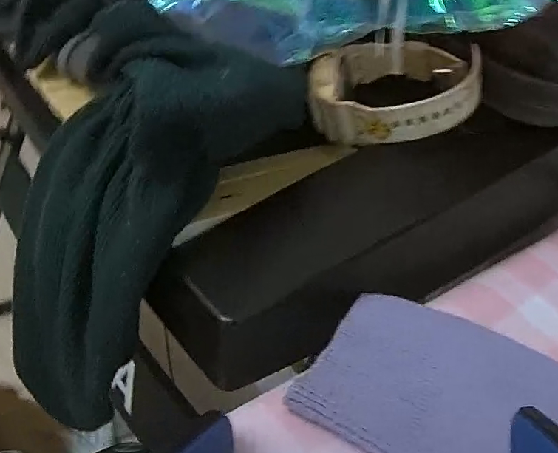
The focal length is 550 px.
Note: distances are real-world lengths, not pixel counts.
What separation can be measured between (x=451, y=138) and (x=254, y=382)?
0.156 meters

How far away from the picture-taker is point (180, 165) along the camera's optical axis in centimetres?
20.5

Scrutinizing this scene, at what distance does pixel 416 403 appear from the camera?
0.587 feet

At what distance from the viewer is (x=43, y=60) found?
1.032ft

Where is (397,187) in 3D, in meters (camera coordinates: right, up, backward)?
(0.053, 0.018, -0.243)

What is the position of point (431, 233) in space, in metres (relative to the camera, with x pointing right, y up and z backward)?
(0.067, -0.002, -0.235)

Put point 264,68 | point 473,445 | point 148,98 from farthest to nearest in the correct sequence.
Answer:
1. point 264,68
2. point 148,98
3. point 473,445

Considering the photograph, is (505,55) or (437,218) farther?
(505,55)

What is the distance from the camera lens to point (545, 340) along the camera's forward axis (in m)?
0.221

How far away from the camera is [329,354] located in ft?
0.624

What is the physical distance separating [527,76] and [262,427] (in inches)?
9.21

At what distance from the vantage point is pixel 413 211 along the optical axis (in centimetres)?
23.3

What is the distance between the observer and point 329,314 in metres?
0.216

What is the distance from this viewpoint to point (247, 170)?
0.254 metres

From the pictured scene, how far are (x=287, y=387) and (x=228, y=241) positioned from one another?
0.217 ft

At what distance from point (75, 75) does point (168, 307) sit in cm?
16.2

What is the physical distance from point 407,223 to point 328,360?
2.88 inches

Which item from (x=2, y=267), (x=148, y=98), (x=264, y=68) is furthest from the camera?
(x=2, y=267)

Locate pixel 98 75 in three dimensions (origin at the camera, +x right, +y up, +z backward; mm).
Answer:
(-91, 75, -257)

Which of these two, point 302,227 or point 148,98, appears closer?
point 148,98

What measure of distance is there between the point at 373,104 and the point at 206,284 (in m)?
0.136

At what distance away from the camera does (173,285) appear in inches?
8.31

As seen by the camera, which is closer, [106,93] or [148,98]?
[148,98]
